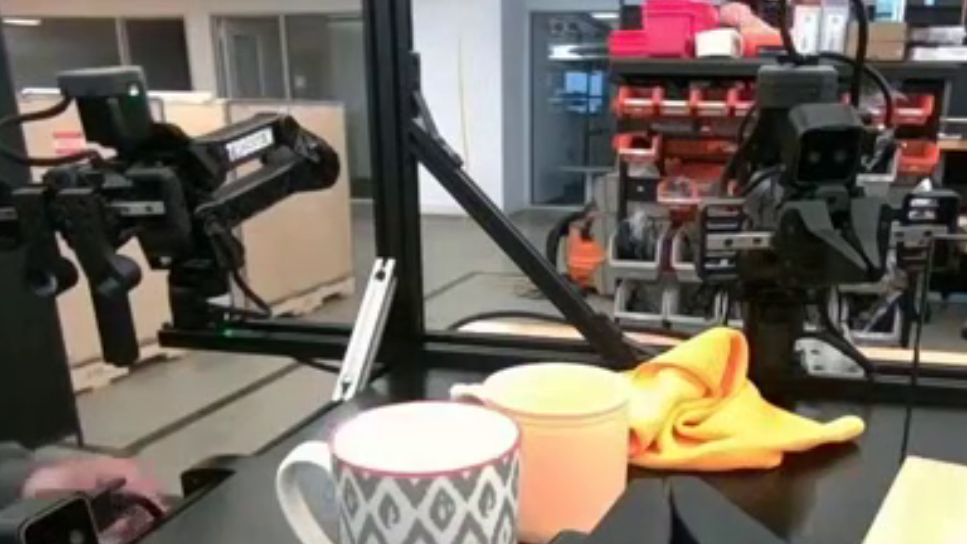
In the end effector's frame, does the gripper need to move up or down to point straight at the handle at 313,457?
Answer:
Move the gripper down.
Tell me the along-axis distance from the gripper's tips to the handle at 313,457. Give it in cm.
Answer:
It's 23.4 cm.
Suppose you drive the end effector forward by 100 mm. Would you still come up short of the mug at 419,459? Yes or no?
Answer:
yes
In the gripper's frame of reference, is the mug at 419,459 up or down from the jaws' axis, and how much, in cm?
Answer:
Move 9.8 cm down.
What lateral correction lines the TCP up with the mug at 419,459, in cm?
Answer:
That's 7.8 cm left.
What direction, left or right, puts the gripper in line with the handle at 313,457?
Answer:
That's left.
